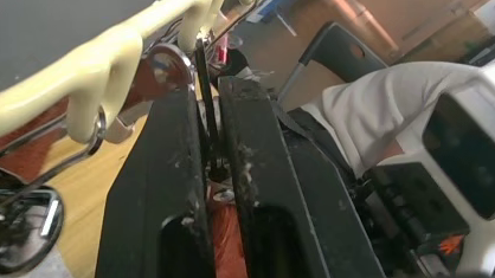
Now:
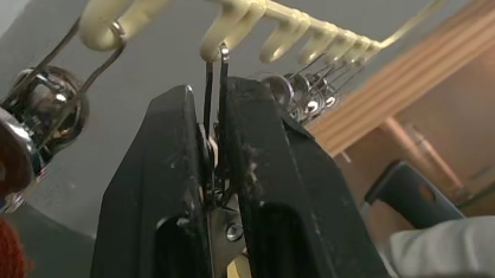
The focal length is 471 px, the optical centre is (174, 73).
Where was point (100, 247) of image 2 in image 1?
on the gripper
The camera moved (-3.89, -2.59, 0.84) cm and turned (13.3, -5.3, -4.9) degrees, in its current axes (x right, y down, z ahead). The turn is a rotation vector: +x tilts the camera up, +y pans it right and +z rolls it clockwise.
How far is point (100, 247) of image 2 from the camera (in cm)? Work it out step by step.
Same point in image 1: it moves with the camera, so can't triangulate
Estimated depth ≈ 6.4 cm
